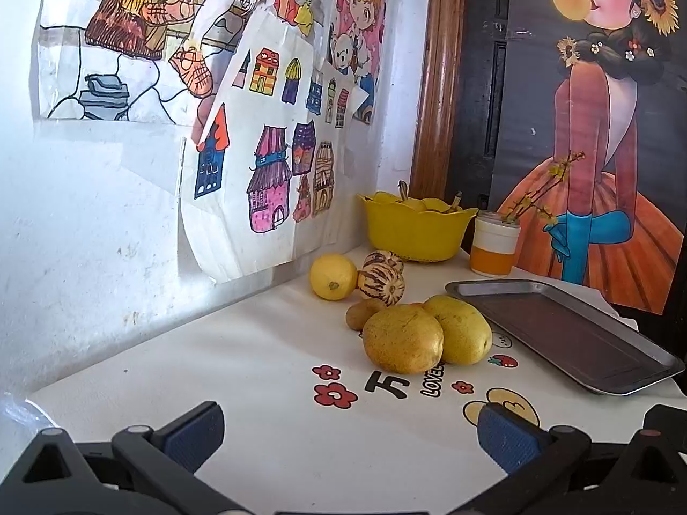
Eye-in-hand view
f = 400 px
- Splitting the photo down the middle, which half would be safe to throw away if the part of the metal tray at 605,354 is needed, left or right?
= left
- Cropping in from just one edge, from which edge, top or bottom, would the yellow pear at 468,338 survive longer than the orange-and-white cup?
= top
- If the photo were rotated 90 degrees clockwise, which would be further left: the yellow pear or the orange-and-white cup?
= the yellow pear
- Using pixel coordinates with the origin at the top-left corner, does the orange-and-white cup have a smaller x value than the yellow fruit at 334,272?
= no
- If you cut the photo vertically between the yellow pear and the yellow fruit at 334,272, would the yellow fruit at 334,272 be on the left-hand piece?
= yes
- A puck slides from the yellow pear horizontally toward the left border of the image. Will it go over the image's central vertical line?
= yes
